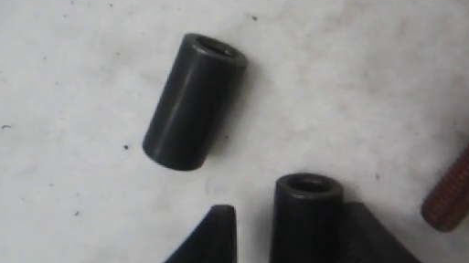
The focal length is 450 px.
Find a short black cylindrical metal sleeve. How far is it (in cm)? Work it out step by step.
Location: (208, 68)
Edge pixels: (168, 167), (219, 41)
Size in the image = sqrt((219 - 168)^2 + (167 - 41)^2) = 136 px
Real size ≈ 3.6 cm
Distance from the camera = focal length * real size / size in the image = 450 * 3.6 / 136 = 11.9 cm
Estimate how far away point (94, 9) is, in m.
0.133
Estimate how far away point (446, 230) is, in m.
0.107
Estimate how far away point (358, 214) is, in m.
0.108
